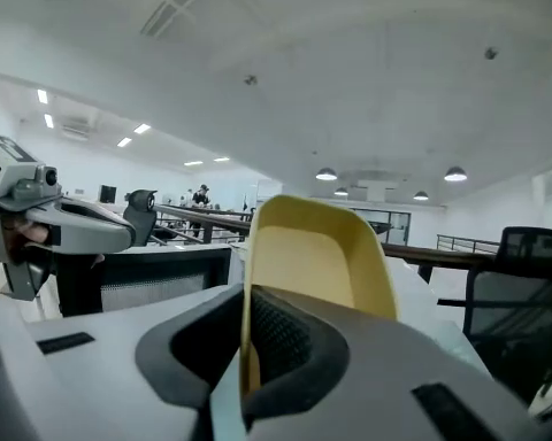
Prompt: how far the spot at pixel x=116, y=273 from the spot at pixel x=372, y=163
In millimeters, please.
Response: 5688 mm

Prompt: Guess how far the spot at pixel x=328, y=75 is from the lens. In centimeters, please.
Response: 218 cm

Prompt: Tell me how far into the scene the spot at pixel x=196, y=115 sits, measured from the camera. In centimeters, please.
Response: 223 cm

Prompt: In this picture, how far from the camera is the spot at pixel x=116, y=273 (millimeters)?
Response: 213 mm

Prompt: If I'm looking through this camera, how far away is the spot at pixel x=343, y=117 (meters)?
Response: 3.09 m

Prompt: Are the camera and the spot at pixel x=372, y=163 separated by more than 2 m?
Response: yes

